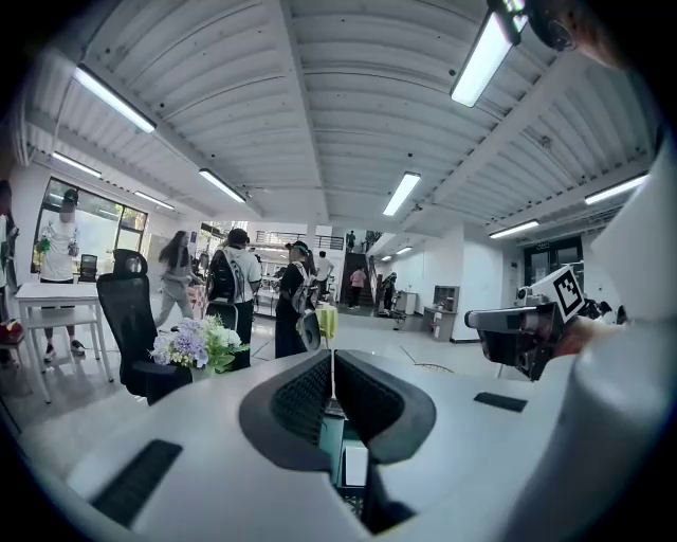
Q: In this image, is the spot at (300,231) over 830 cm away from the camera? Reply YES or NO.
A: NO
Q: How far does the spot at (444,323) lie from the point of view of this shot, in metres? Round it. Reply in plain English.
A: Along the camera's viewing axis, the spot at (444,323) is 3.12 m out.
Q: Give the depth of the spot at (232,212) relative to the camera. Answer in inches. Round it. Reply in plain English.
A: The spot at (232,212) is at a depth of 154 in.
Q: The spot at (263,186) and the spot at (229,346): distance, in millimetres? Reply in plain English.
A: The vector from the spot at (263,186) to the spot at (229,346) has a length of 3241 mm.
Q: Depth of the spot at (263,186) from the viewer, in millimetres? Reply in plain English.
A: The spot at (263,186) is at a depth of 2778 mm.
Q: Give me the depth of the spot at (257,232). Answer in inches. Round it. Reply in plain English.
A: From the viewpoint of this photo, the spot at (257,232) is 187 in away.
